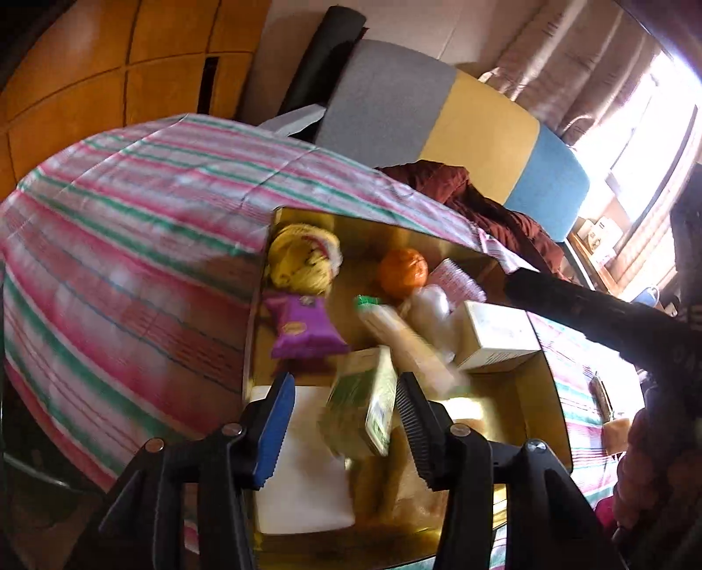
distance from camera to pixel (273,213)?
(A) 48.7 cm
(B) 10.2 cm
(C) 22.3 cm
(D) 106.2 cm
C
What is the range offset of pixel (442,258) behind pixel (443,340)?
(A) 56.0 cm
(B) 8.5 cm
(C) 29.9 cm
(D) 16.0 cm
B
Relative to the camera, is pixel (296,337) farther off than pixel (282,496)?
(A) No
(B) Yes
B
